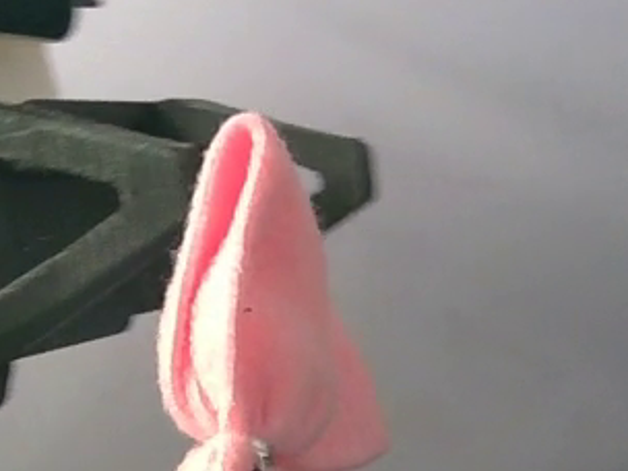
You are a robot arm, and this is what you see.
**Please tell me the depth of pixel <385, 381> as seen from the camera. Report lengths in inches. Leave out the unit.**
26.1

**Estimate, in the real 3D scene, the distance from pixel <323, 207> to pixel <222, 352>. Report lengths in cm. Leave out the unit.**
11.1

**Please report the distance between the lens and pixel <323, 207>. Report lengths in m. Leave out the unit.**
0.211

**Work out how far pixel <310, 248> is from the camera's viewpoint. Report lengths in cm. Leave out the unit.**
11.5

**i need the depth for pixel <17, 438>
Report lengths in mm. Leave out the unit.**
642

